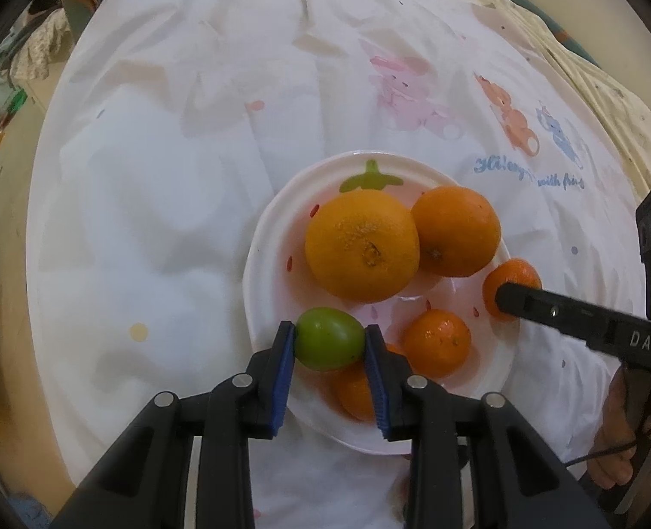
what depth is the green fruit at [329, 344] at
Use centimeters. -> The depth is 10.7 centimeters.
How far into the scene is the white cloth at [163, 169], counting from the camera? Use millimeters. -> The depth is 142 millimeters.
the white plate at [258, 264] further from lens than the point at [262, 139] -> no
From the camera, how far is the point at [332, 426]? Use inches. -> Depth: 4.6 inches.
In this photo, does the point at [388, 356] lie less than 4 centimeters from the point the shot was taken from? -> no
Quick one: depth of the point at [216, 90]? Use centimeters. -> Around 16.8 centimeters.
